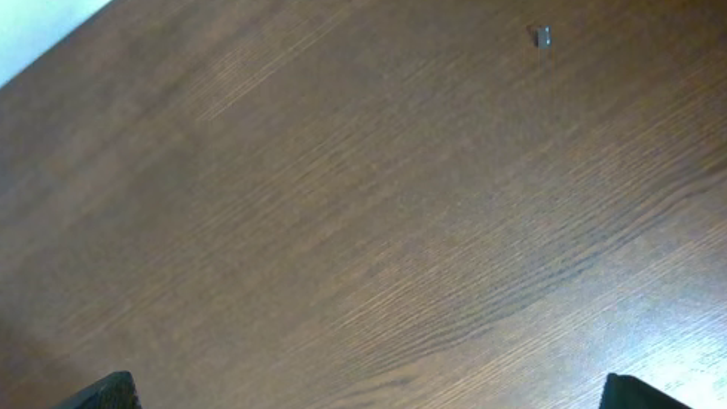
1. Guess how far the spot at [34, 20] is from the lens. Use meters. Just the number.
0.42
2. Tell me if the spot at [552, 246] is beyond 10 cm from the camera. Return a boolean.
True
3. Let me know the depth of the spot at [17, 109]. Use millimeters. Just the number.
455
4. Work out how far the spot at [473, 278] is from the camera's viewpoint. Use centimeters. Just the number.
38
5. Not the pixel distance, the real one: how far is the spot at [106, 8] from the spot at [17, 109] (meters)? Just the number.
0.13
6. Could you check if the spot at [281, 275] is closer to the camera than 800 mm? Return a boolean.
True
